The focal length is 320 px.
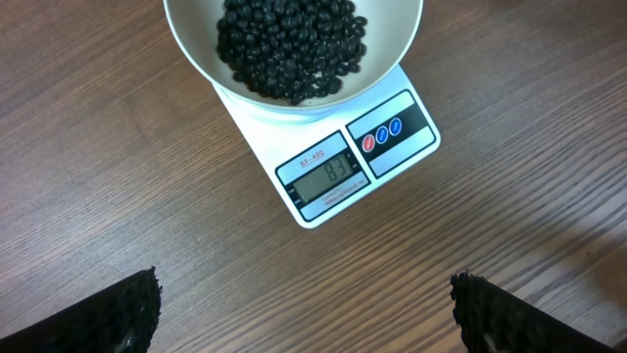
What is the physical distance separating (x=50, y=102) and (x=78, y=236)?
0.126 metres

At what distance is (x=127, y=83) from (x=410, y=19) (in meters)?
0.253

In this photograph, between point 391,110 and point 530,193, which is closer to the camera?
point 391,110

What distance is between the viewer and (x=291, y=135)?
274 mm

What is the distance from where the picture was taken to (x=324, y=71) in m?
0.260

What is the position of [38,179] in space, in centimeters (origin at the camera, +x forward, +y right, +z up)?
(28.3, -24.8, -0.2)

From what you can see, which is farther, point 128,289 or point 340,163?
point 340,163

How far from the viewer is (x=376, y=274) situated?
0.294 m

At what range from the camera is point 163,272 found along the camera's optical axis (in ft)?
0.928

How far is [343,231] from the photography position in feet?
0.967

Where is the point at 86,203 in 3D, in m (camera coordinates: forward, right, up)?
(0.283, -0.205, -0.023)

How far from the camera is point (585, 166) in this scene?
1.027 feet

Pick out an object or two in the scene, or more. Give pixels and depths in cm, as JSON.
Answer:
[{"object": "scale", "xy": [323, 200], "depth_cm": 27.9}, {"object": "bowl", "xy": [191, 49], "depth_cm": 20.6}]

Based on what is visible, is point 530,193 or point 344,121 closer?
point 344,121

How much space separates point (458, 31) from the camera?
31.6 cm

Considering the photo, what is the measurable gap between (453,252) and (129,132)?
1.054ft

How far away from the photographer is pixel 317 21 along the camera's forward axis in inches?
10.07

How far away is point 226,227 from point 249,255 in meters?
0.032
